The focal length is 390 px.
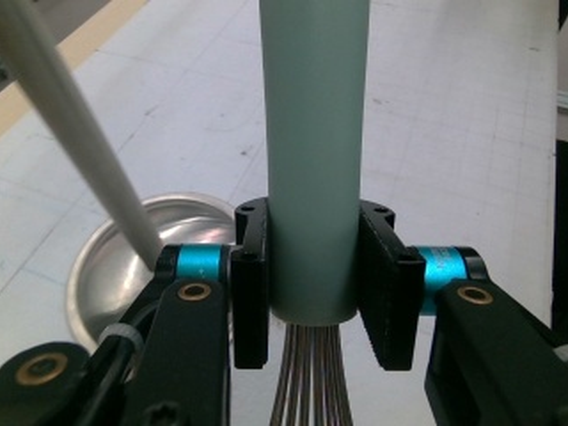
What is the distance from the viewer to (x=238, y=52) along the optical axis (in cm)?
44.8

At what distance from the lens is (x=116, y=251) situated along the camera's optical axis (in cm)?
30.0

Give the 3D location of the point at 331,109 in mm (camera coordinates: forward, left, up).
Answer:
(85, -10, 23)

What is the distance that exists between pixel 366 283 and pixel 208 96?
0.357 m

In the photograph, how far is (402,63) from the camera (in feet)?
1.396

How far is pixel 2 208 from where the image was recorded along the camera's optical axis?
32.9 cm

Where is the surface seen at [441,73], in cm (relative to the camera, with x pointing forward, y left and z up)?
(41.3, -16.7, 14.8)

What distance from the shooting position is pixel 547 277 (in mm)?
279

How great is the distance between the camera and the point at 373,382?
0.798ft

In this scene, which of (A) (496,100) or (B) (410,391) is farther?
(A) (496,100)

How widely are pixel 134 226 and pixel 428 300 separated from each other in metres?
0.187

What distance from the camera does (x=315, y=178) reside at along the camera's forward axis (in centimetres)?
8.9

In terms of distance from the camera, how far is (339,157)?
0.089m

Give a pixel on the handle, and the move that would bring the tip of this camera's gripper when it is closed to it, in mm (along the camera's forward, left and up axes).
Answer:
(315, 160), offset (-26, 0, 19)

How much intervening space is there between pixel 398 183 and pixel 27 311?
0.307 m

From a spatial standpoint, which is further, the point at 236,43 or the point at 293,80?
the point at 236,43

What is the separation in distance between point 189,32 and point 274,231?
460 mm

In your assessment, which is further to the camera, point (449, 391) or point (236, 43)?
point (236, 43)
